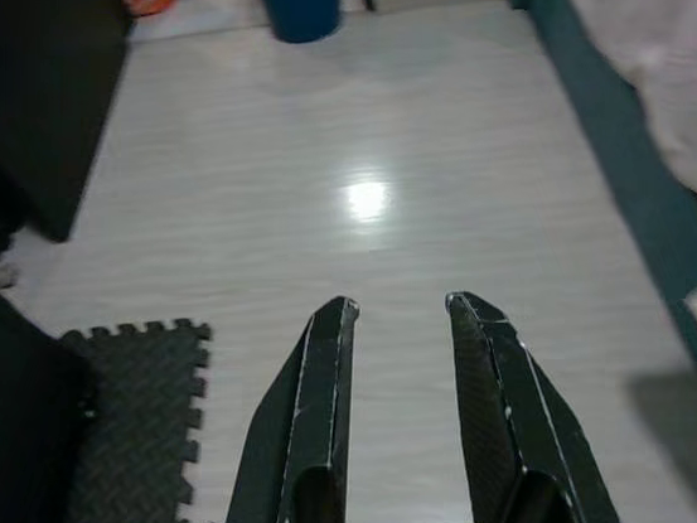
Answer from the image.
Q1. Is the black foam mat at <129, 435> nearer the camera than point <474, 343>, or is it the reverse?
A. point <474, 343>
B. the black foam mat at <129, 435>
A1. A

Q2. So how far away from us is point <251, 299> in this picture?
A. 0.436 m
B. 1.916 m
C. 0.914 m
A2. C

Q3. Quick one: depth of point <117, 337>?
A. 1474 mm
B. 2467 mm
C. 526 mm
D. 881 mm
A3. D

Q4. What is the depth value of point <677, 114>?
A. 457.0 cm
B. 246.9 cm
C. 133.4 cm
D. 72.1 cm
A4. D

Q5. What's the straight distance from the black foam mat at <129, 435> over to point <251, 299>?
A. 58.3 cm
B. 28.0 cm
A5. B

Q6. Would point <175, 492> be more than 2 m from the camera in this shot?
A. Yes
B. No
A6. B

